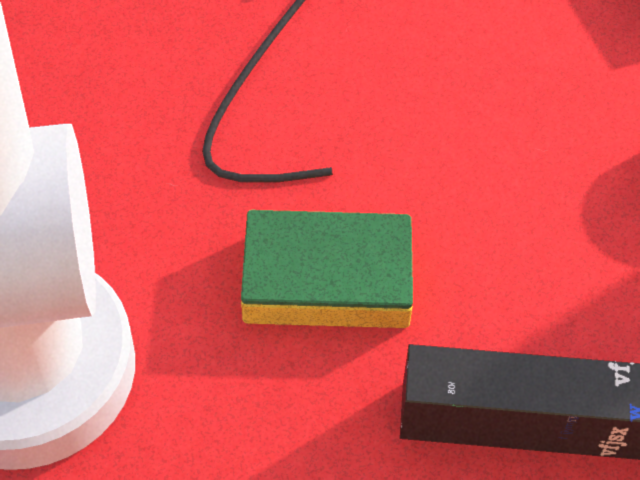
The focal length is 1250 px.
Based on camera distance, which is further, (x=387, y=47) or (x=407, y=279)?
(x=387, y=47)

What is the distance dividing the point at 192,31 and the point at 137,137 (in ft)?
0.351

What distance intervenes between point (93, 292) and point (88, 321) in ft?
0.286

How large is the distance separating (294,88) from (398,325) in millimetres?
211

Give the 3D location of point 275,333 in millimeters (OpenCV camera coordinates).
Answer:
(-28, 59, 789)

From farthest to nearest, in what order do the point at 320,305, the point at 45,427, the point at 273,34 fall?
the point at 273,34 > the point at 320,305 > the point at 45,427

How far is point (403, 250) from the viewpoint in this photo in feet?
2.590

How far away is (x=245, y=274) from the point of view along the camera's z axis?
0.778 m

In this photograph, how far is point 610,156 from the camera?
873 millimetres

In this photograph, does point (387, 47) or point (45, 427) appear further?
point (387, 47)

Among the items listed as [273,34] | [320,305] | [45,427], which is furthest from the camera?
[273,34]

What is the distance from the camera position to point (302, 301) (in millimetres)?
768

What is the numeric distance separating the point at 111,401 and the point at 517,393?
0.235 meters

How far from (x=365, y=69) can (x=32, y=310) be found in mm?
377

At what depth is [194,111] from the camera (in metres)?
0.890

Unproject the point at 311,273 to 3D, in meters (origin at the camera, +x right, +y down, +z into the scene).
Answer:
(-0.005, 0.021, 0.779)

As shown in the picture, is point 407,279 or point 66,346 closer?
point 66,346

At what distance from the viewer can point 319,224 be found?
0.800 m

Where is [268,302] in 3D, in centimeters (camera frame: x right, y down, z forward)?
(-3.2, 3.8, 76.9)

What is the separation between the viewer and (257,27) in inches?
36.90

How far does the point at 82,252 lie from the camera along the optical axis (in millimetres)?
633

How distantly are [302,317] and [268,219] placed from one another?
68mm

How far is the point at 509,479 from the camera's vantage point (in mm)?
736
